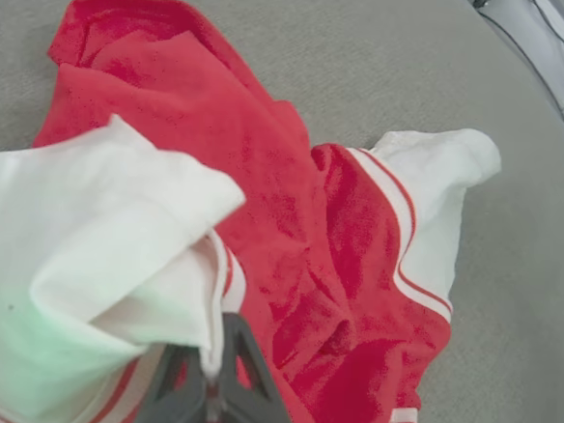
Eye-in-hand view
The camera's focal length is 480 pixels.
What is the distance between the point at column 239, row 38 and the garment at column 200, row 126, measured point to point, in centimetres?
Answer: Around 14.3 cm.
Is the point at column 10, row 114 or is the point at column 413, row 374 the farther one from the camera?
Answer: The point at column 413, row 374, I'd say.
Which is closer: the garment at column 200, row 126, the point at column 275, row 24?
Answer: It looks like the garment at column 200, row 126 is nearer.
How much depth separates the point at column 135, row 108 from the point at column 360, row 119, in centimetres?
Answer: My estimate is 15.3 cm.
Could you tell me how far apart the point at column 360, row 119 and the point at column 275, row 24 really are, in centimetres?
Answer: The distance is about 9.2 cm.
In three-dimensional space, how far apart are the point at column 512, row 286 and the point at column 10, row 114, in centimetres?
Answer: My estimate is 35.4 cm.
